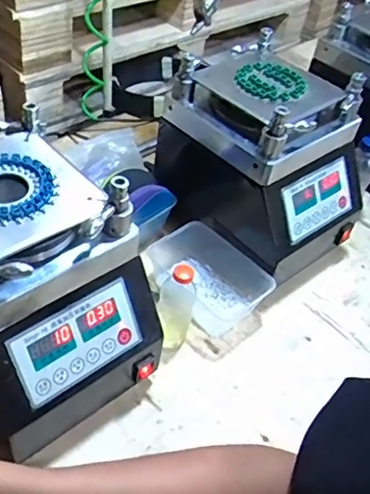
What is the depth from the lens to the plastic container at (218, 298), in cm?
80.7
